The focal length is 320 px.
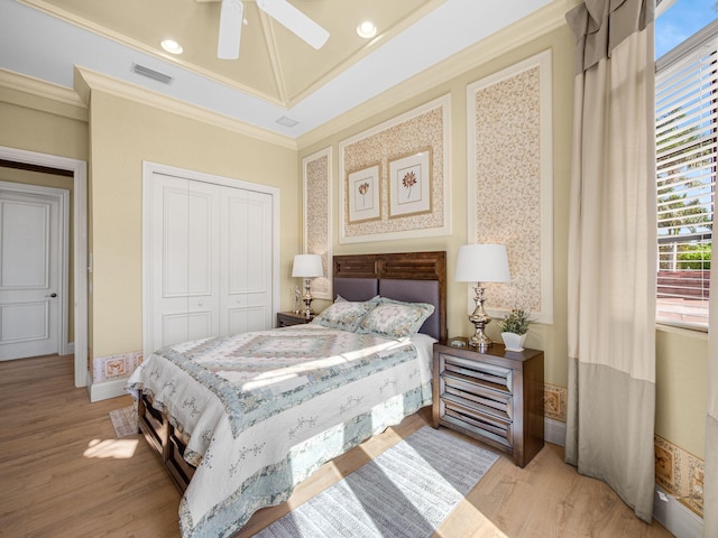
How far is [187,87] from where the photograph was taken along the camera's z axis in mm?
3281

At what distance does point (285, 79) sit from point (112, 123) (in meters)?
1.72

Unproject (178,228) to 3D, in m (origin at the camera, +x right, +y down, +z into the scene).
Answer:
(-2.00, -0.45, 3.59)

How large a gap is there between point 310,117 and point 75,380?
152 inches

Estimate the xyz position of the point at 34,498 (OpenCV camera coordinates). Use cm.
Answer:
(-176, 124, 175)

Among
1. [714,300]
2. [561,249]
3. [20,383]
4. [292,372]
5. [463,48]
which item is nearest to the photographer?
[714,300]

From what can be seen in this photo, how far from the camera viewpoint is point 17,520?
1.60m

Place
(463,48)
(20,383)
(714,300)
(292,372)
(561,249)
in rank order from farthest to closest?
1. (20,383)
2. (463,48)
3. (561,249)
4. (292,372)
5. (714,300)

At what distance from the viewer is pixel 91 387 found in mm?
3029

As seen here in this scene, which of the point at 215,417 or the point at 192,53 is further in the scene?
the point at 192,53

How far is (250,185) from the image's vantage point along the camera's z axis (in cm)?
414

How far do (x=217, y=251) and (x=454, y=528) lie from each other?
3487mm

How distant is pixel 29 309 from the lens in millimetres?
4426

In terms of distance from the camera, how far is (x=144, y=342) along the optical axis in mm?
3328

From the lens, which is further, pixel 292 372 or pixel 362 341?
pixel 362 341

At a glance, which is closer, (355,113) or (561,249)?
(561,249)

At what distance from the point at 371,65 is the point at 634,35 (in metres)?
1.91

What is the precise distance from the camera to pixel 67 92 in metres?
3.24

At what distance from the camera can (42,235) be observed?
4461 mm

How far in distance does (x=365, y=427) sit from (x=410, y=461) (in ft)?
1.20

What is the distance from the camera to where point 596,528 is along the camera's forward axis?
1.51 meters

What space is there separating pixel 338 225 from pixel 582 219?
2624 millimetres

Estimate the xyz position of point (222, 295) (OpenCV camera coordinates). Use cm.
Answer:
(-165, 32, 393)
